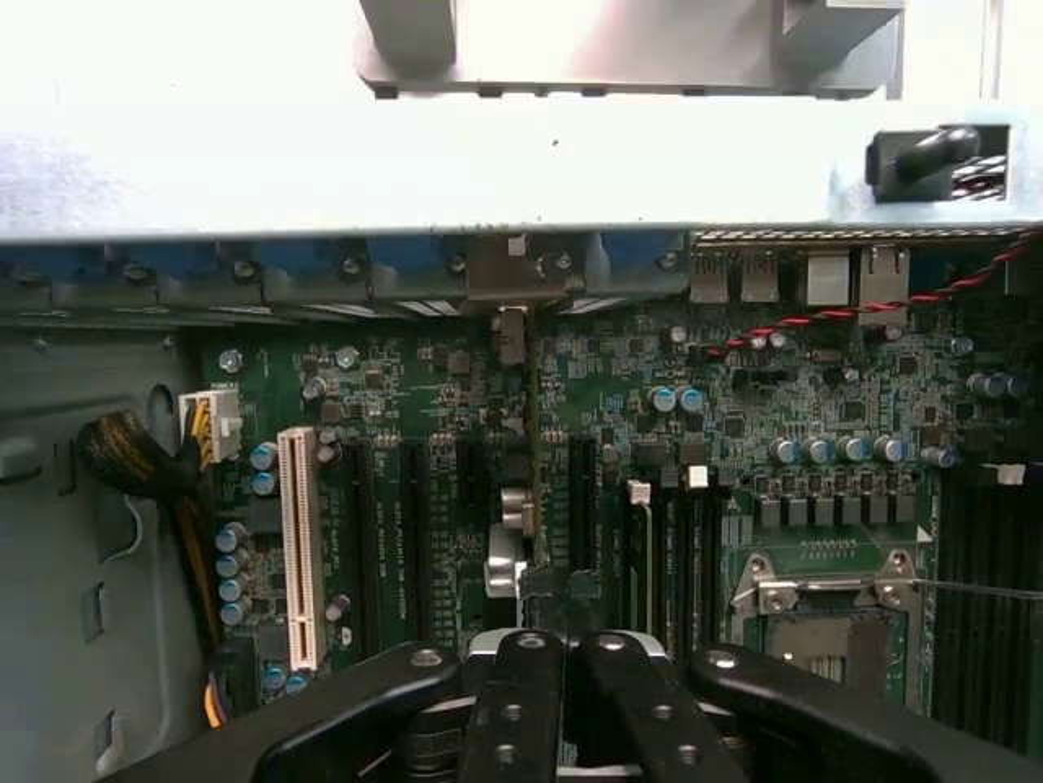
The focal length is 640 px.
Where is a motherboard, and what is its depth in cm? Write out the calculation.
Location: (693, 468)
Edges: (213, 471), (950, 482)
Size in the image = sqrt((950 - 213)^2 + (482 - 471)^2) = 737 px
Actual size ≈ 27.8 cm
Depth = focal length * actual size / size in the image = 640 * 27.8 / 737 = 24.1 cm
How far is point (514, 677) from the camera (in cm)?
9.5
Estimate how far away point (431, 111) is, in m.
0.082
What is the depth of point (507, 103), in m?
0.082
